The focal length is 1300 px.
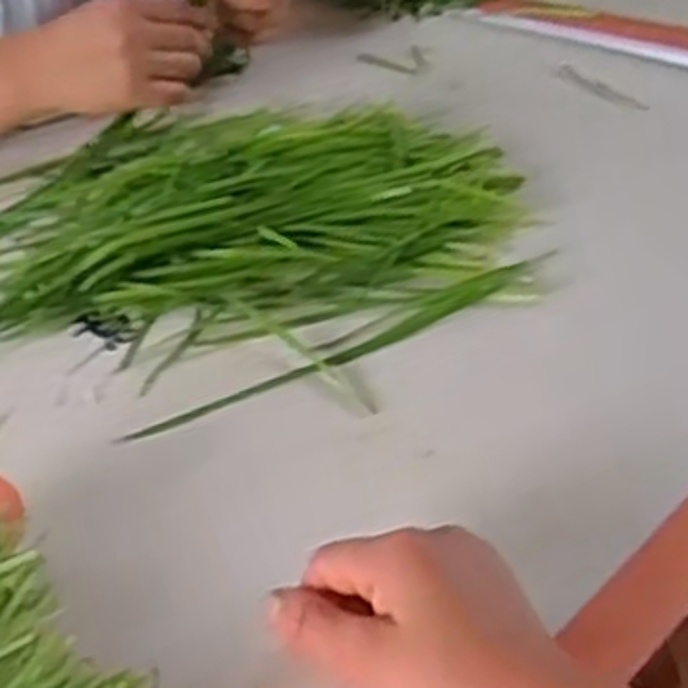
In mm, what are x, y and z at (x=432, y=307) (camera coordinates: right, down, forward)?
(47, -19, 691)

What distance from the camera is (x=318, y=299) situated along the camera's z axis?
71.9cm

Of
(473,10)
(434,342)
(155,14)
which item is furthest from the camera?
(473,10)

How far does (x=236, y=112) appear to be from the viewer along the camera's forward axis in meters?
0.920

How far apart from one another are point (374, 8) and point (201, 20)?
0.186 meters

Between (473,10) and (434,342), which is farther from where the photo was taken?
(473,10)

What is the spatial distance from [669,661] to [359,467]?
58.4 cm

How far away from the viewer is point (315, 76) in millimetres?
947

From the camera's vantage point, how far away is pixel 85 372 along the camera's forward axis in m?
0.702

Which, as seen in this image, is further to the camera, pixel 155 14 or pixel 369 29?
pixel 369 29

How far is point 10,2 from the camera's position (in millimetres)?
1147

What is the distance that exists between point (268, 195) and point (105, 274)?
0.352ft

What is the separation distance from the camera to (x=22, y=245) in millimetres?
813

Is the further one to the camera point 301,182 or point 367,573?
point 301,182

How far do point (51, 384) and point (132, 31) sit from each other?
279 mm

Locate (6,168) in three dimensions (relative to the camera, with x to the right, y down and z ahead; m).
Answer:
(-0.235, -0.122, 0.916)

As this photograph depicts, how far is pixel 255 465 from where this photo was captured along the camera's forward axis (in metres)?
0.620

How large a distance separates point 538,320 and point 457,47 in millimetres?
357

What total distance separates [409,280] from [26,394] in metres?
0.214

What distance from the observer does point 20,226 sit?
0.841m

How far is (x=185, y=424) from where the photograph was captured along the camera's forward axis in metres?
0.654

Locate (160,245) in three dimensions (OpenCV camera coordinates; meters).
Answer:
(-0.105, -0.056, 0.750)

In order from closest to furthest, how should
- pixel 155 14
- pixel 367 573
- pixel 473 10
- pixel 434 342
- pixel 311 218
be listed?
pixel 367 573 → pixel 434 342 → pixel 311 218 → pixel 155 14 → pixel 473 10
